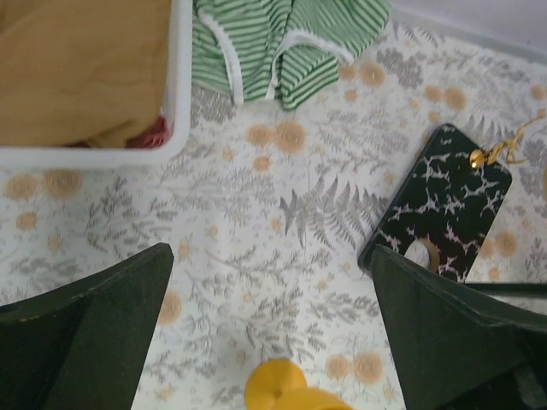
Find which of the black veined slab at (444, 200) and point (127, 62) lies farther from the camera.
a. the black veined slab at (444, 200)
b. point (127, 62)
a
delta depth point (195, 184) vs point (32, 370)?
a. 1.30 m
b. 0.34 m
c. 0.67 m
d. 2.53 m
b
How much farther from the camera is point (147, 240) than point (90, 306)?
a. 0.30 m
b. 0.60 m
a
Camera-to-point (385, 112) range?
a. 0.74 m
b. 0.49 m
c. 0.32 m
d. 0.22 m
b
